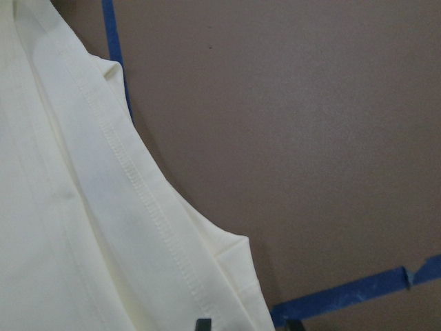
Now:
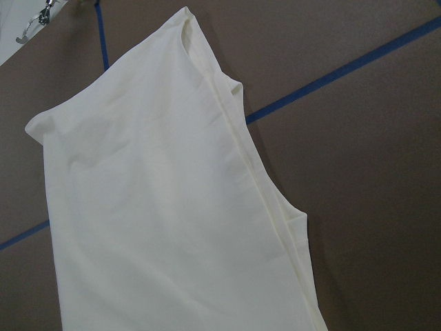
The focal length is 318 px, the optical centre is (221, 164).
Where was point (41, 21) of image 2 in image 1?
out of view
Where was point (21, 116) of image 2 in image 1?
out of view
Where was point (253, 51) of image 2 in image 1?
out of view
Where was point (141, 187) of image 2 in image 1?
out of view
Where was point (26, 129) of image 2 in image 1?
out of view
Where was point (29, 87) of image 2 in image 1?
out of view
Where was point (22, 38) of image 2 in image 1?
out of view
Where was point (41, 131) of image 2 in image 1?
out of view
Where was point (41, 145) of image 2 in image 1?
out of view
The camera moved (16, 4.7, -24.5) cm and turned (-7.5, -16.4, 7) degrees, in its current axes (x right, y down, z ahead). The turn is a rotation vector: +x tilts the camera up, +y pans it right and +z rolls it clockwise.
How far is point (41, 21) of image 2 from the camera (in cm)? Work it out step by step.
Match in image 1: out of view, so can't triangulate
Depth ≈ 82.5 cm
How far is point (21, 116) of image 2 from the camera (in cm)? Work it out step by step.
Match in image 1: out of view, so can't triangulate
Depth ≈ 58.7 cm
